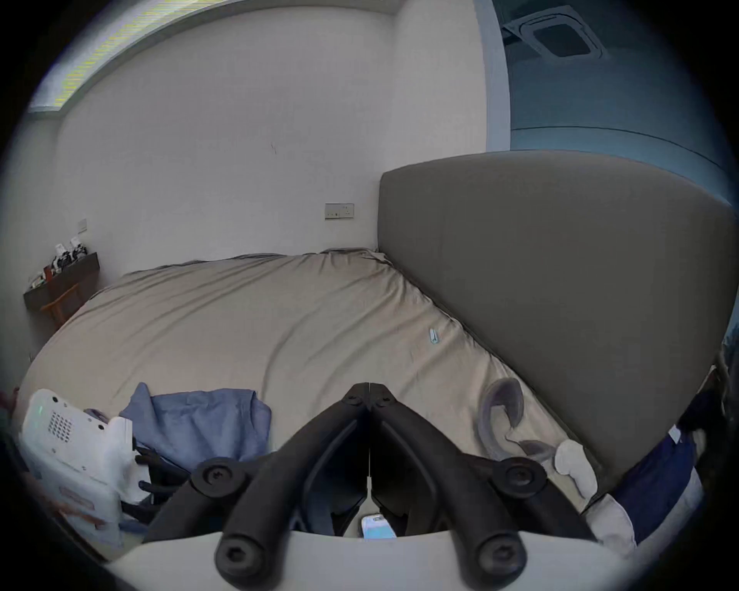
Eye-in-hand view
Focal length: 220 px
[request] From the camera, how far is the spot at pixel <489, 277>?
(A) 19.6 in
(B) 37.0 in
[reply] A
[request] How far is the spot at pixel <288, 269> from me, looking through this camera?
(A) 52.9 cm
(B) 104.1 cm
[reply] B
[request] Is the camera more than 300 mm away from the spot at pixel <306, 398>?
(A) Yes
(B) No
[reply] A
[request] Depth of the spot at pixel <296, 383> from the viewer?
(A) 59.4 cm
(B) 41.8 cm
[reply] B
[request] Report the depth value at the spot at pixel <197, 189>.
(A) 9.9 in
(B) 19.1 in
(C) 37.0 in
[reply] C
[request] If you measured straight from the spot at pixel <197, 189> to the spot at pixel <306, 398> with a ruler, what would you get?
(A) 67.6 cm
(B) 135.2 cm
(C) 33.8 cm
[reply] B
